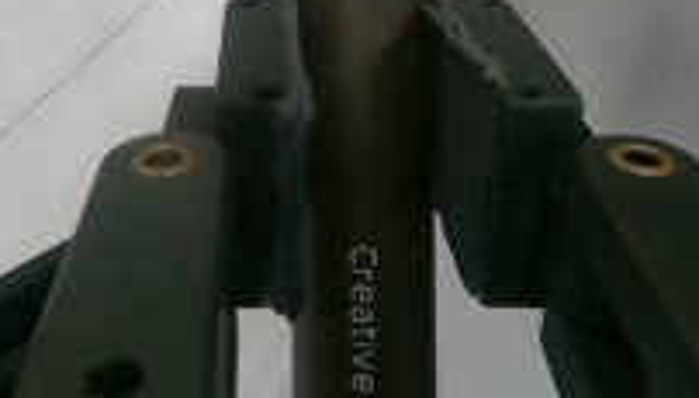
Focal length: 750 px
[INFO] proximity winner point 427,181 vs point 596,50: point 427,181
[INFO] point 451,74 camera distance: 9.3 cm
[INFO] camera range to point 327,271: 9.7 cm
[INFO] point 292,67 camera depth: 8.5 cm
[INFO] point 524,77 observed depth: 8.4 cm
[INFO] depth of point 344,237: 9.6 cm
